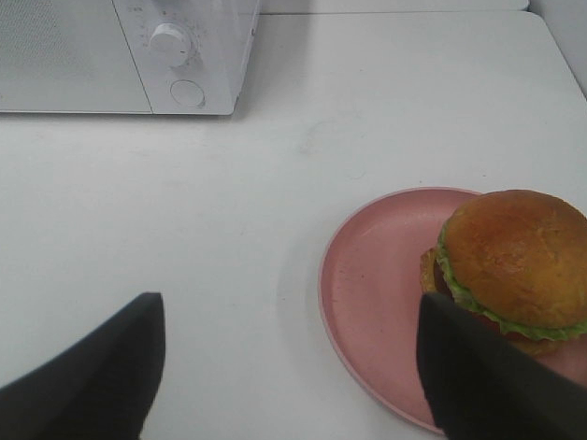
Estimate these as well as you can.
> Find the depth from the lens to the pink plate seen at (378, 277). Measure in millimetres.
394 millimetres
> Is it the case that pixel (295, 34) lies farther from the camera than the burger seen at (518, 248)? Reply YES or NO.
YES
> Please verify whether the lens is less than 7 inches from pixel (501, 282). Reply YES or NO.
NO
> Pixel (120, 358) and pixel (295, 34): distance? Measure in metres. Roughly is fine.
0.63 metres
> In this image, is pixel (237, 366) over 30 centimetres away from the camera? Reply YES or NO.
YES
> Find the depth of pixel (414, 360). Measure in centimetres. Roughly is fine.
35 centimetres
